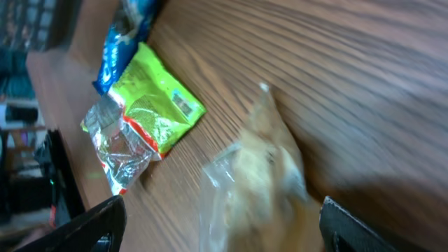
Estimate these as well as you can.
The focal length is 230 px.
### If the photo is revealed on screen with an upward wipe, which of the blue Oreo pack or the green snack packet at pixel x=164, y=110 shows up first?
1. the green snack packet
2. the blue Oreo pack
1. the green snack packet

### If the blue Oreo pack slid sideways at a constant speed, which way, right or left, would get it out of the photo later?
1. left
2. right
2. right

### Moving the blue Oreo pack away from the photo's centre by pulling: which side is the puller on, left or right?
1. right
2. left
2. left

